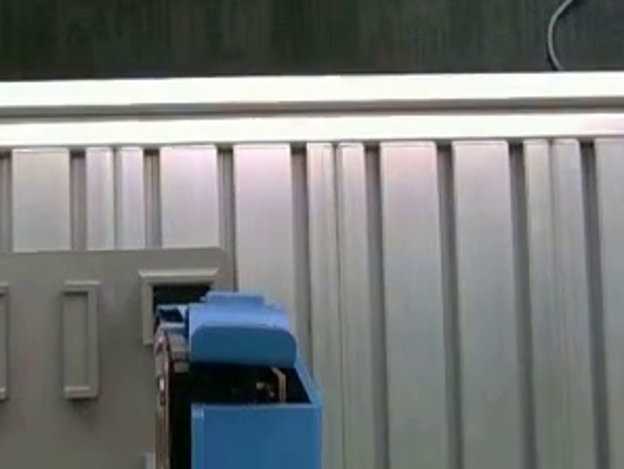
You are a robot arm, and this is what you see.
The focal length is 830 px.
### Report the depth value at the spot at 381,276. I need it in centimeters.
Approximately 46.1 centimeters.

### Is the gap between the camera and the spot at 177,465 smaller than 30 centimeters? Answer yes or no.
yes

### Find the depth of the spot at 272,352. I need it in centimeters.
Roughly 13.0 centimeters.

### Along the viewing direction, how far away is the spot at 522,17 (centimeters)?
About 138.9 centimeters.

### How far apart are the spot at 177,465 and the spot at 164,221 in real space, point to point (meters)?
Approximately 0.325 meters.

